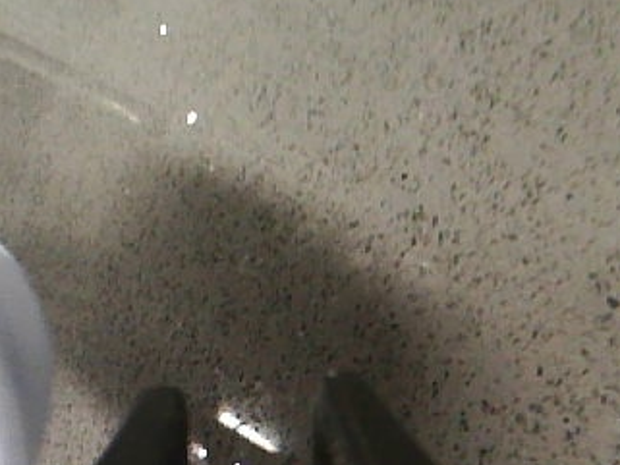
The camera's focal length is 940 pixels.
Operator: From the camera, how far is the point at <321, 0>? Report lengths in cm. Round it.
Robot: 39 cm
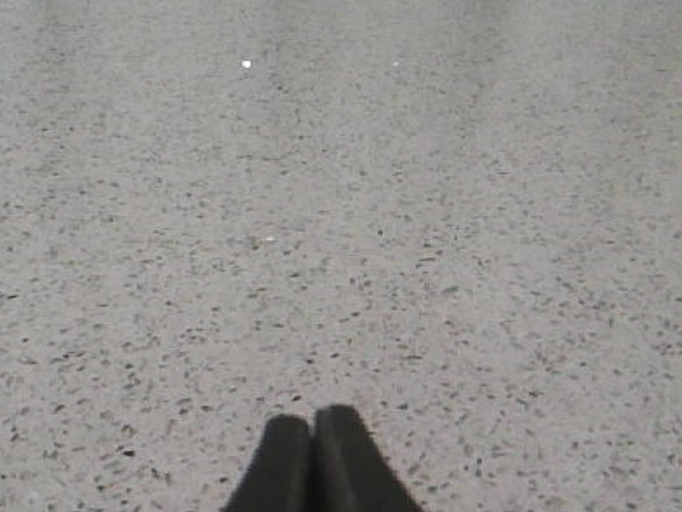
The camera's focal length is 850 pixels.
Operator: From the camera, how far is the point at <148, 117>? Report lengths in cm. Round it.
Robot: 36 cm
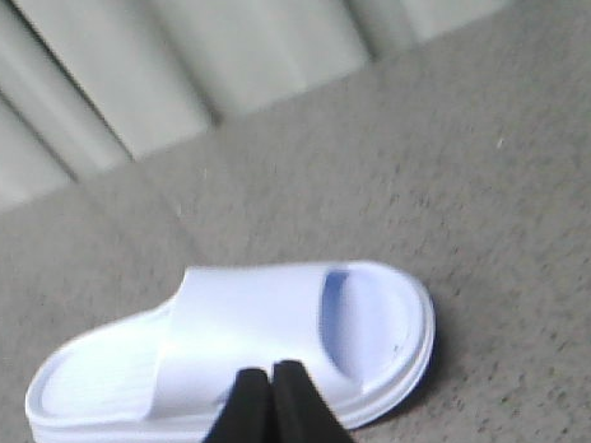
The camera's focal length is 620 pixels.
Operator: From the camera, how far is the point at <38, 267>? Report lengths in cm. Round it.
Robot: 54 cm
